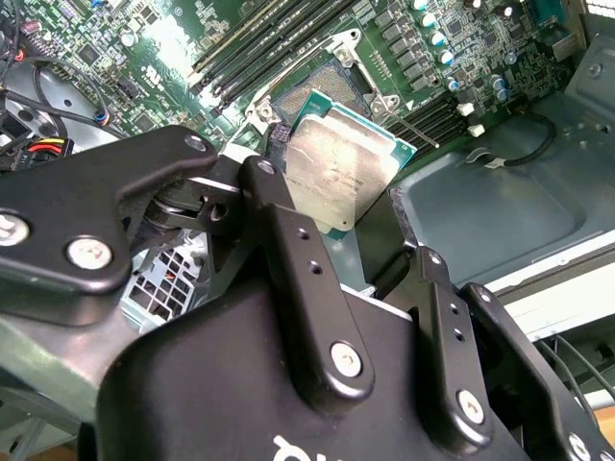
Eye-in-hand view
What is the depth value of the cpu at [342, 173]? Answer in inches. Maybe 5.8 in.
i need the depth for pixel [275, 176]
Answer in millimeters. The camera is 114 mm from pixel [275, 176].
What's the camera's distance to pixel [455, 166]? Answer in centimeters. The depth is 30.1 cm.
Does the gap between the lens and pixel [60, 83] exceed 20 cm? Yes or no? yes
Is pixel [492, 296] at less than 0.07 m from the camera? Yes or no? no
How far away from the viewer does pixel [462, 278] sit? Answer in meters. Its depth is about 0.215 m.
